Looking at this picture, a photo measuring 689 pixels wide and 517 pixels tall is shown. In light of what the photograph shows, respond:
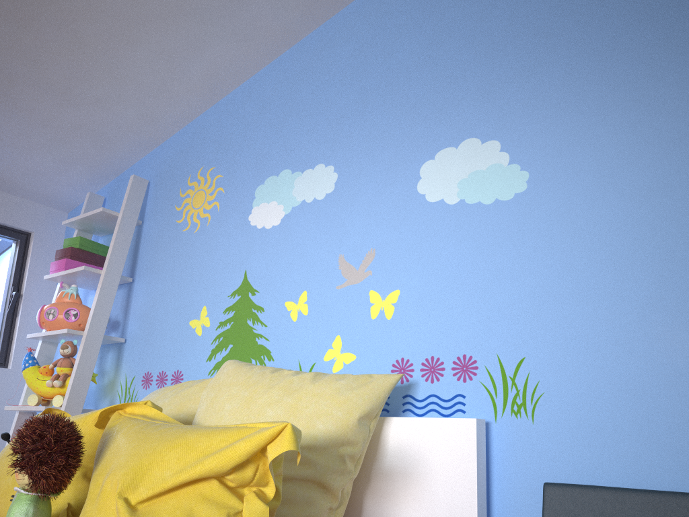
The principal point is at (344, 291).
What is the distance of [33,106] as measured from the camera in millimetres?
2411

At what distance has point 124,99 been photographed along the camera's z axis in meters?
2.45

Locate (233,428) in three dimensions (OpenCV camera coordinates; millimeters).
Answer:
(-231, 285, 1238)

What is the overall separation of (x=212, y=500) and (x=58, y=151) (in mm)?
2125

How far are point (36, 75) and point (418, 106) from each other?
1474 millimetres

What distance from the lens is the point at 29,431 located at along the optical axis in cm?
124

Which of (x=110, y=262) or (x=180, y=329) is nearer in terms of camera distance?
(x=180, y=329)

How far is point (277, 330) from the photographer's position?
2.03 metres

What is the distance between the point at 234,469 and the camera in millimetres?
1174

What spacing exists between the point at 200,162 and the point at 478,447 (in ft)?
5.58

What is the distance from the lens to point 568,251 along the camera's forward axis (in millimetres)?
1474

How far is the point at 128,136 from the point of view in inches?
105

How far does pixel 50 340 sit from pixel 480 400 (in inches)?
77.3

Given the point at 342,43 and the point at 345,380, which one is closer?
the point at 345,380

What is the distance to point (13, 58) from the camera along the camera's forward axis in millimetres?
2176

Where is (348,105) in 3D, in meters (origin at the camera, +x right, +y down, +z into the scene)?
(0.02, -0.64, 2.05)

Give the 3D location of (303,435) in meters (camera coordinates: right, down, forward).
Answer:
(-0.10, 0.35, 1.44)

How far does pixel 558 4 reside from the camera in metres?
1.64

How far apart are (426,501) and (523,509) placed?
0.75 feet

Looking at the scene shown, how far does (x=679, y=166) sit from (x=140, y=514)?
1370mm

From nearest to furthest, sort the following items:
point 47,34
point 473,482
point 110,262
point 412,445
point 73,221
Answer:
point 473,482 → point 412,445 → point 47,34 → point 110,262 → point 73,221

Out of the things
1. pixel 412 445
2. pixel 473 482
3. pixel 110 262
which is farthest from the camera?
pixel 110 262

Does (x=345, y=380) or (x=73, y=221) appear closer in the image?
(x=345, y=380)
